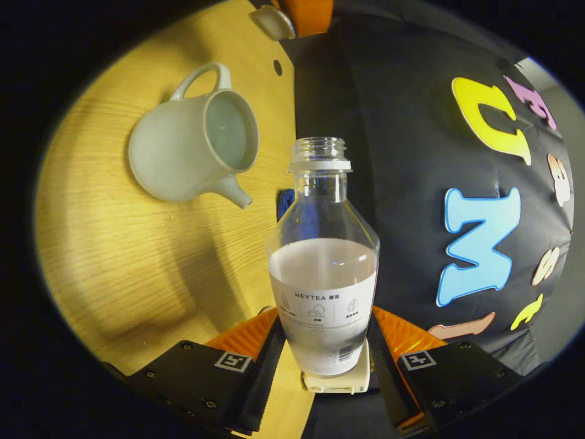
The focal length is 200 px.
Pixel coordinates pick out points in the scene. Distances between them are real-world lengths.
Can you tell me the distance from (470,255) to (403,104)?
0.475 metres

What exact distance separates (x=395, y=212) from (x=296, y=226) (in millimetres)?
368

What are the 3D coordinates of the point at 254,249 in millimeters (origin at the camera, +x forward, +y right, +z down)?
(284, -58, 50)

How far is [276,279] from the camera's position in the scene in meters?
0.096

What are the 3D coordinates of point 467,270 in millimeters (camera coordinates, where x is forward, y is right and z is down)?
(343, 460, 156)

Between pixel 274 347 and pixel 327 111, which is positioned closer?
pixel 274 347

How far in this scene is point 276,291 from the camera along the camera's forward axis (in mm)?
101

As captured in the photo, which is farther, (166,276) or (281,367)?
(281,367)

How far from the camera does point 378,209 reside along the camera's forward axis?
398mm

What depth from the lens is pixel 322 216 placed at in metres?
0.093

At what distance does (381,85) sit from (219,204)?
48.9 cm

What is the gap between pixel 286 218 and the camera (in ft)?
0.334

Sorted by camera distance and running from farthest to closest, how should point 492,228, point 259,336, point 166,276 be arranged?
1. point 492,228
2. point 166,276
3. point 259,336

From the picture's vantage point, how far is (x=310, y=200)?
0.096 metres

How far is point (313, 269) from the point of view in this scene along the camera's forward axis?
0.276 ft

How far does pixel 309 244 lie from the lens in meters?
0.088

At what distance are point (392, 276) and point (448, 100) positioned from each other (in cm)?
55.5

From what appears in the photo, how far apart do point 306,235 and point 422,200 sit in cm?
39.3

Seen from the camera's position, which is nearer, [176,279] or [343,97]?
[176,279]

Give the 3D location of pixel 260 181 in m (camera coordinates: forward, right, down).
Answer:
(0.318, -0.055, -0.072)

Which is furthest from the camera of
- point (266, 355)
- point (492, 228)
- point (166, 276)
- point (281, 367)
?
point (492, 228)

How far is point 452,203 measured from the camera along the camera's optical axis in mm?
335

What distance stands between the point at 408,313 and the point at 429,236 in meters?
0.264
